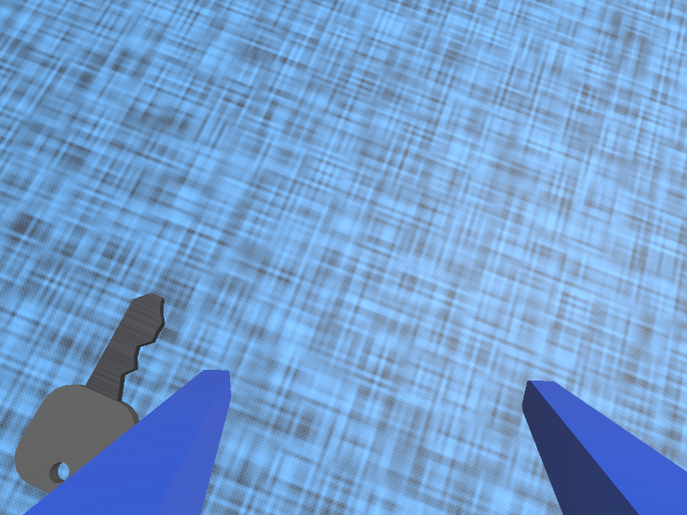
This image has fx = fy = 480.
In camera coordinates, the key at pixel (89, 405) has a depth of 0.102 meters.
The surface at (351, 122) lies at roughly 0.131 meters from the camera.
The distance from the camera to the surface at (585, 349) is 0.118 meters.
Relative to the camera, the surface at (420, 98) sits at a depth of 0.135 meters.
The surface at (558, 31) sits 0.145 meters from the camera.
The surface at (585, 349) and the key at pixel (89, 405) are 0.116 meters apart.
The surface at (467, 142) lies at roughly 0.132 meters from the camera.
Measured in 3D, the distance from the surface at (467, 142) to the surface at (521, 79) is 0.027 meters.
